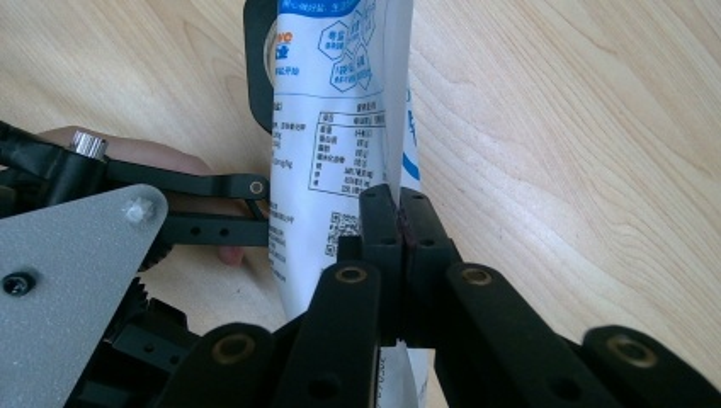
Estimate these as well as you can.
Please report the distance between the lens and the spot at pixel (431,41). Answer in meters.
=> 0.255
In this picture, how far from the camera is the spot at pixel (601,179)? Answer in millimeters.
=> 262
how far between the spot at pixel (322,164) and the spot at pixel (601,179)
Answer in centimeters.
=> 23.2
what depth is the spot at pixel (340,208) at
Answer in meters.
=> 0.124
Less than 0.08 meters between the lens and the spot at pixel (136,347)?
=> Nope.
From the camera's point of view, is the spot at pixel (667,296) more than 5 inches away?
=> Yep.
